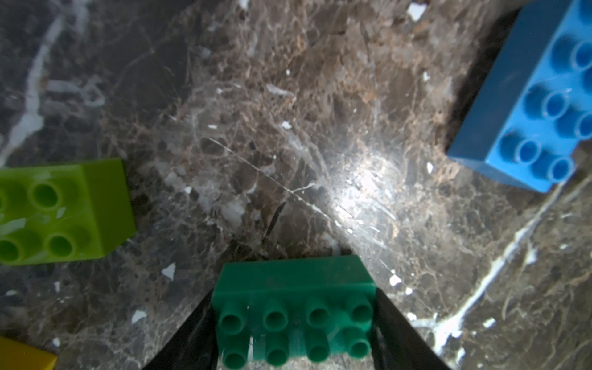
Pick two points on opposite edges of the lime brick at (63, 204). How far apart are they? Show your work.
Real span ≈ 3.0 cm
Edge pixels: (60, 165), (69, 261)
Span in pixels = √((69 − 60)² + (261 − 165)²) = 96 px
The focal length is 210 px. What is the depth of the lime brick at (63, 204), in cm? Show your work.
Depth = focal length × real span / span in pixels = 210 × 3.0 / 96 = 6.6 cm
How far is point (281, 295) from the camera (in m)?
0.078
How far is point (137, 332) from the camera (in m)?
0.103
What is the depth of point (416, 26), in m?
0.085
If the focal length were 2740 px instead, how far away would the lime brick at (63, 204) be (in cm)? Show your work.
Depth = focal length × real span / span in pixels = 2740 × 3.0 / 96 = 85.6 cm
